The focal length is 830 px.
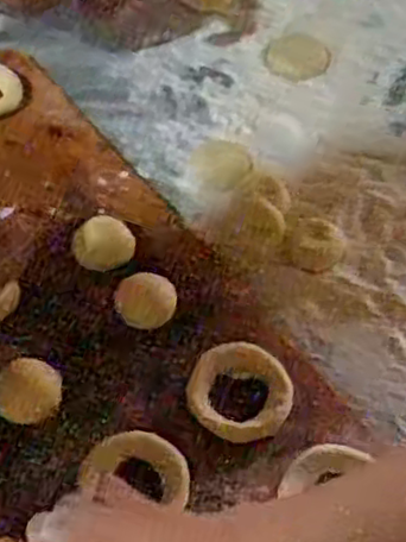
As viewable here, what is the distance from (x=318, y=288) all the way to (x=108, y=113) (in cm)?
26.5

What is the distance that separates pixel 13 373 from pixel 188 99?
32.4 cm

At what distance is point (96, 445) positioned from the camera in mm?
580

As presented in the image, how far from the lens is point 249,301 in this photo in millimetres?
657

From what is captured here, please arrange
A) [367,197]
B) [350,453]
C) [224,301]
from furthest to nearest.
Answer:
1. [367,197]
2. [224,301]
3. [350,453]

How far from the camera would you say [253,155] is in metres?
0.743

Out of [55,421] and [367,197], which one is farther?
[367,197]

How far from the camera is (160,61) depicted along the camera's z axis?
2.684ft

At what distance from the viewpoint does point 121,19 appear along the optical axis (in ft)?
2.720

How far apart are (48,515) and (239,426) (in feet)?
0.523

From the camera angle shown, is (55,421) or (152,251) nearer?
(55,421)

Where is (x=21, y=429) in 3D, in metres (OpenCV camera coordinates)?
(-0.127, 0.112, 0.583)

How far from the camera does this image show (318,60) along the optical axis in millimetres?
813

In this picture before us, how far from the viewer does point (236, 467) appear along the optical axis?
0.578 metres

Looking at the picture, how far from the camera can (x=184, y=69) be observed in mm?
812

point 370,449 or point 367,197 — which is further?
point 367,197

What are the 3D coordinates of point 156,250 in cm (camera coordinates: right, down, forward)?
(-3.8, -1.6, 67.0)

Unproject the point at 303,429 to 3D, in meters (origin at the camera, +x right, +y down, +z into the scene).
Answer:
(0.073, 0.115, 0.591)

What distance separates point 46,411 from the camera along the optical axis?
59.0 cm

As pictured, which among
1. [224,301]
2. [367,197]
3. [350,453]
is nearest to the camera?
[350,453]

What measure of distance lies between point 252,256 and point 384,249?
0.372ft

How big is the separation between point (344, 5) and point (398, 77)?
115 millimetres

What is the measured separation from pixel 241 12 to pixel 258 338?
382 millimetres
